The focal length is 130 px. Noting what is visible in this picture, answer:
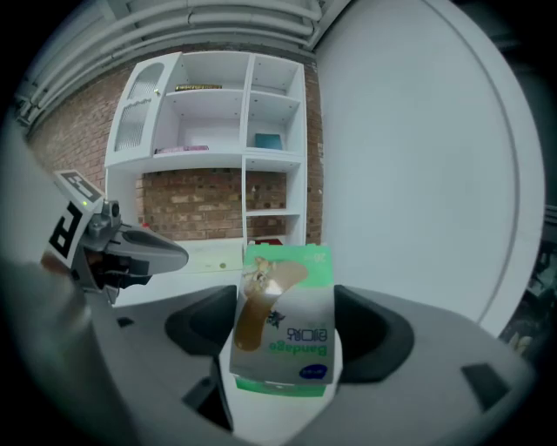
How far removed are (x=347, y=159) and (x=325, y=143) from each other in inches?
11.51

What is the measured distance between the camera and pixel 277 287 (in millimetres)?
84

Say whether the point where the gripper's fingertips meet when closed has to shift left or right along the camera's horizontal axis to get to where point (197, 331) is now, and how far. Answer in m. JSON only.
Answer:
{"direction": "left", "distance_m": 0.034}

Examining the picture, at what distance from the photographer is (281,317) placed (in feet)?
0.240

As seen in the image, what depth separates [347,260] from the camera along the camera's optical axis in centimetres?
76.2

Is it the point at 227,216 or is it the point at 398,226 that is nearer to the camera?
the point at 398,226

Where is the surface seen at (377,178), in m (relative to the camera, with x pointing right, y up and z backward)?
(0.464, 0.214, -0.541)

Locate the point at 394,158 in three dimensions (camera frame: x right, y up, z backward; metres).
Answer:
(0.495, 0.280, -0.438)

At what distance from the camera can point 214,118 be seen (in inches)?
24.54

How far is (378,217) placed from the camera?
21.90 inches

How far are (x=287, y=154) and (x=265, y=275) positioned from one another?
588 mm

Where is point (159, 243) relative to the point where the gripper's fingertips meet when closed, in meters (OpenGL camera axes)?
(-0.159, 0.024, -0.033)

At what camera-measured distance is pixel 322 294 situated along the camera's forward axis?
7.8 cm

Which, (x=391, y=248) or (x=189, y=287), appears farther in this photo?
(x=391, y=248)

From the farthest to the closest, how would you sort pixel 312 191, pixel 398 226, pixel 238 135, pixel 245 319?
1. pixel 312 191
2. pixel 238 135
3. pixel 398 226
4. pixel 245 319

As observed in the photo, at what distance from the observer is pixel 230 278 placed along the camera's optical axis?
49.7 centimetres

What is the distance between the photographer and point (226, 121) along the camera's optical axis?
652 mm

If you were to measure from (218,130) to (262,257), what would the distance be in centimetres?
88.0

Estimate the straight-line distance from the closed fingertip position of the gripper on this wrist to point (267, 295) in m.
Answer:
0.025

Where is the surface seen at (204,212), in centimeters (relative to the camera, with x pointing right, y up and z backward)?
(-49.2, 5.8, -77.1)

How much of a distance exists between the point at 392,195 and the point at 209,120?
106.3cm

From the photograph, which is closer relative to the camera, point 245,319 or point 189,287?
point 245,319

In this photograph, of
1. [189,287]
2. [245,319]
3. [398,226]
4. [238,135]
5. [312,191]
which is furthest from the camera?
[312,191]

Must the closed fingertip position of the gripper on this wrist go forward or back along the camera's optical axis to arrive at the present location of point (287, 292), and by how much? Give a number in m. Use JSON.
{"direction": "back", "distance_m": 0.025}

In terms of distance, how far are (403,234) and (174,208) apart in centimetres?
123.8

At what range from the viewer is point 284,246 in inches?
3.85

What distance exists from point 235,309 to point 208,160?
0.674 meters
